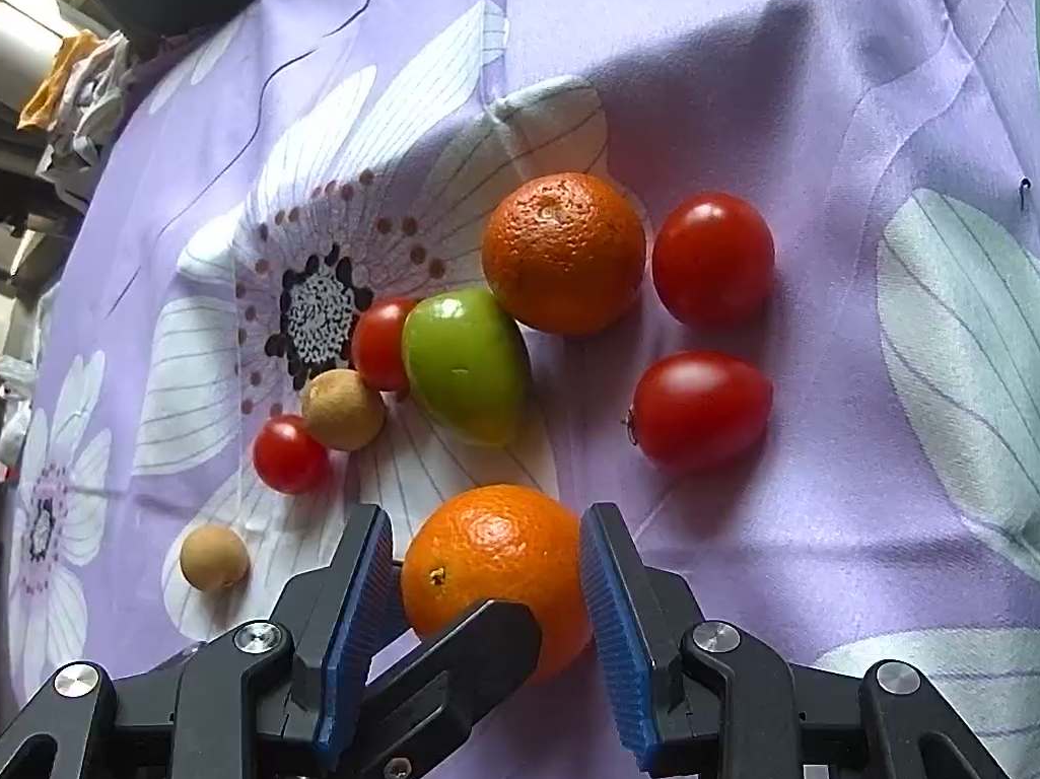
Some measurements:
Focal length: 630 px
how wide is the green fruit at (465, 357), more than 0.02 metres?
Yes.
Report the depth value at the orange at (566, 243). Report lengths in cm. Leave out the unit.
14.6
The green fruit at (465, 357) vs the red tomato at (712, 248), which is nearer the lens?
red tomato
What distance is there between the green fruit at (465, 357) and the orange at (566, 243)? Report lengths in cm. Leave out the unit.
3.8
